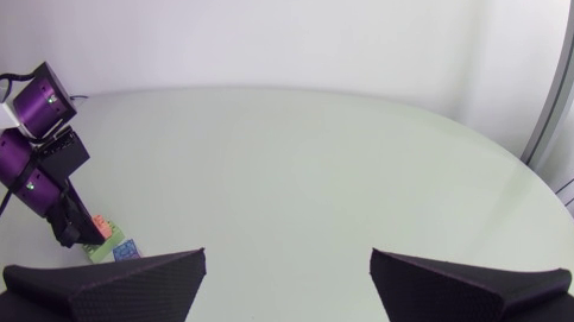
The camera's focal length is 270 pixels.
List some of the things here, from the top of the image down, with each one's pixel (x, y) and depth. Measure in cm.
- orange block: [99, 221], 29.4 cm
- blue block: [127, 250], 26.5 cm

